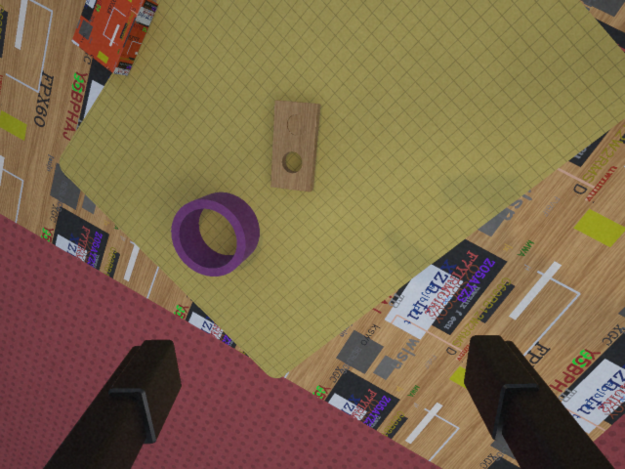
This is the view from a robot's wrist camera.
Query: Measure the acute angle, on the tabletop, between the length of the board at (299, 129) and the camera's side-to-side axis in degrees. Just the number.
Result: 85
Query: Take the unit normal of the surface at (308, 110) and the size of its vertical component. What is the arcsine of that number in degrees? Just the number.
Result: 89
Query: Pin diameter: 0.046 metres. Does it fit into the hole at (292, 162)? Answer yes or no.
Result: No.
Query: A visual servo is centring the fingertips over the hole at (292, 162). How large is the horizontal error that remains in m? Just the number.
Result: 0.102
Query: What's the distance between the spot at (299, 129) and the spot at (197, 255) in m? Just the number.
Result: 0.205
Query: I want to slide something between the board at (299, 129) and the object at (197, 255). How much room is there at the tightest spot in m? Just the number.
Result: 0.045
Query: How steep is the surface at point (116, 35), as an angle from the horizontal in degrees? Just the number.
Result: 0
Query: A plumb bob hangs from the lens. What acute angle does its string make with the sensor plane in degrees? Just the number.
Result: 69
